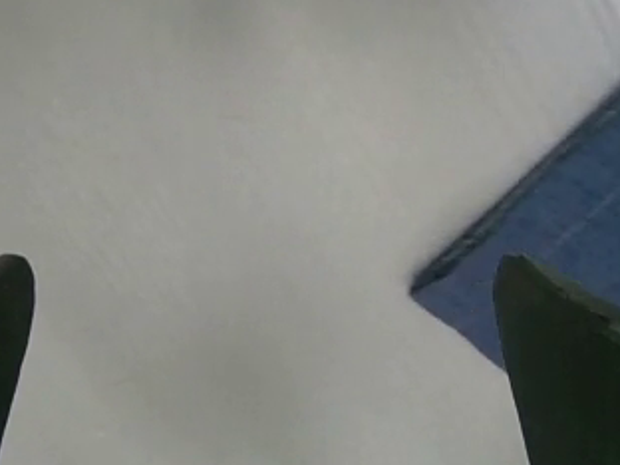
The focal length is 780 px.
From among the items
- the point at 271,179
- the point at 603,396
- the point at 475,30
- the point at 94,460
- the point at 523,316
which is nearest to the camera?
the point at 603,396

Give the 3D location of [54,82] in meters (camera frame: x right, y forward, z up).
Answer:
(-0.077, 0.229, 0.045)

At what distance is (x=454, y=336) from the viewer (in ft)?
0.869

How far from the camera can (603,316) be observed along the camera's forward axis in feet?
0.368

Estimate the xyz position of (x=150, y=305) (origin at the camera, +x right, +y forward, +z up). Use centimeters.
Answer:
(-5.5, 26.9, -2.5)

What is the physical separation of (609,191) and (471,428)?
10.2 centimetres

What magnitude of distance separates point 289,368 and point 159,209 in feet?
0.241

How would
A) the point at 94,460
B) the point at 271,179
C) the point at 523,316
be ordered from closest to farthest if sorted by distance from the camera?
the point at 523,316, the point at 271,179, the point at 94,460

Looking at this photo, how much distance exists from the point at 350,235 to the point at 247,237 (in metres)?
0.033

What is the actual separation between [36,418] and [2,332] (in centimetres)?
19.1

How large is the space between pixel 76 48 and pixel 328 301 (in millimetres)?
114

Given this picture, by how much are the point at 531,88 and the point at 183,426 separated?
0.176 meters

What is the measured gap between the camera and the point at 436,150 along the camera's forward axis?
230 millimetres

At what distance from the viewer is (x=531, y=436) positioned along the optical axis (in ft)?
0.439

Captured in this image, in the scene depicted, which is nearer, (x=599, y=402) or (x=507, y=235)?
(x=599, y=402)

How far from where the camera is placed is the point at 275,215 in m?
0.247

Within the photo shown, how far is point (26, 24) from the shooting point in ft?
0.723

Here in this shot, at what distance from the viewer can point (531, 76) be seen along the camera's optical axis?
0.706 feet

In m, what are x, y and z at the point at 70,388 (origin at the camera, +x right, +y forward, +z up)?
(-0.090, 0.295, -0.058)

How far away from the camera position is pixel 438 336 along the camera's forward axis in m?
0.265

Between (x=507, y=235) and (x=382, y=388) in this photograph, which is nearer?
(x=507, y=235)

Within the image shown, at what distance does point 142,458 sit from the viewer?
309 mm

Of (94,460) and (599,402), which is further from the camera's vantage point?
(94,460)
